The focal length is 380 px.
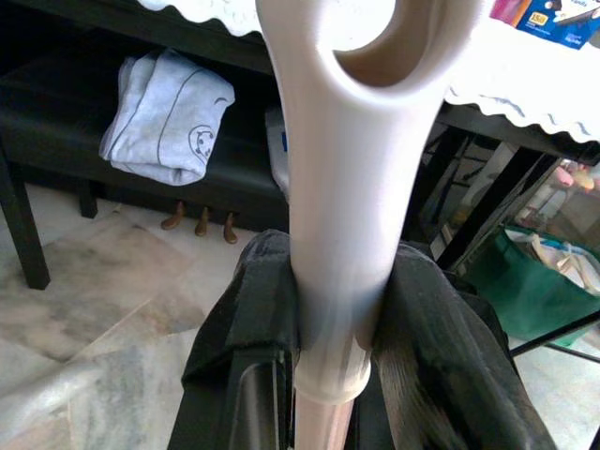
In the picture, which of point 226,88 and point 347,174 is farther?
point 226,88

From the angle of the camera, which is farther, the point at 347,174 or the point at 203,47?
the point at 203,47

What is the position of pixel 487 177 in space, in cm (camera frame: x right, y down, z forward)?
(46.0, -11.7, 95.2)

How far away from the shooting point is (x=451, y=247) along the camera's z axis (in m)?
0.954

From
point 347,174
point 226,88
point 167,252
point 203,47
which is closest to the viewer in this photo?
point 347,174

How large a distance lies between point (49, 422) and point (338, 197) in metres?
0.829

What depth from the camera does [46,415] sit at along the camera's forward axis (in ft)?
2.195

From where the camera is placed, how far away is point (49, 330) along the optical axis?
2.538 ft

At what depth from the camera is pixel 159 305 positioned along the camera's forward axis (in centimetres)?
86.9

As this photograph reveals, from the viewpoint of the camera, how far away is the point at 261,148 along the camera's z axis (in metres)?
0.630

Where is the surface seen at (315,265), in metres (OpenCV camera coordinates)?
(0.002, 0.008, 0.073)

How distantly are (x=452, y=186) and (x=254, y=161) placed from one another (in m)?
0.610

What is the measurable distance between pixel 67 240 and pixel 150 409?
0.463 m

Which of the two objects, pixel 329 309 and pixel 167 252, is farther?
pixel 167 252

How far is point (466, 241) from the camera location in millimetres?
917

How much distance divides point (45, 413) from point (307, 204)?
2.724 ft

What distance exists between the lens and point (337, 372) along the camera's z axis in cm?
9.5

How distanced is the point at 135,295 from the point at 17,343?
8.92 inches

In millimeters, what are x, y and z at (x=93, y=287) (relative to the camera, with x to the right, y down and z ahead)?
(-476, 143, 857)

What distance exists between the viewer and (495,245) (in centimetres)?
109.8

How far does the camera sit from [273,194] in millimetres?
590

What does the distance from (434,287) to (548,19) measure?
677 millimetres

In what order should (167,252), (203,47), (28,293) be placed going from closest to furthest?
(203,47) → (28,293) → (167,252)
